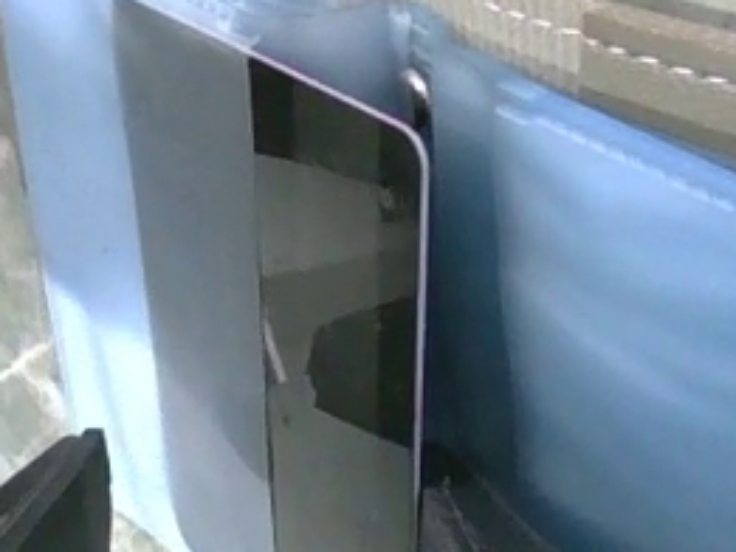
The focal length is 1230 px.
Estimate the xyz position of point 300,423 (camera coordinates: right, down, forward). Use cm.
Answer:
(-0.8, 1.7, 14.1)

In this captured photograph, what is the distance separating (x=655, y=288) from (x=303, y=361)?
1.80 inches

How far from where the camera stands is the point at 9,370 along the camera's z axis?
23.7 cm

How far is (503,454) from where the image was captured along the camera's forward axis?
12.4cm

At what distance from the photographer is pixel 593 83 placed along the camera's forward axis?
110 mm

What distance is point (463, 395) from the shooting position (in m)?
0.126

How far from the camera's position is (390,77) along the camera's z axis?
11.7 centimetres

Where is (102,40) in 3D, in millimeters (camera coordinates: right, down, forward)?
(-32, -28, 145)

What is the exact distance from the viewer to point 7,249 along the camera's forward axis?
8.50 inches

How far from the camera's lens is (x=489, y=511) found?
115 mm

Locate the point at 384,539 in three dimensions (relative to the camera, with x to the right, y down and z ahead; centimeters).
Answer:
(0.2, 2.9, 13.6)

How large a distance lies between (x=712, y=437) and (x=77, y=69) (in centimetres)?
9.1

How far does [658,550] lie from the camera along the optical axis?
0.369 ft

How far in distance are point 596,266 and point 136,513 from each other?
0.363ft

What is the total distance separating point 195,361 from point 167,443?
0.83 inches

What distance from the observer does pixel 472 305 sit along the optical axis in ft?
0.395

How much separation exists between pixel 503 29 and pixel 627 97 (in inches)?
0.57

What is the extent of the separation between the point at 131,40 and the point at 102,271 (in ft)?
0.128
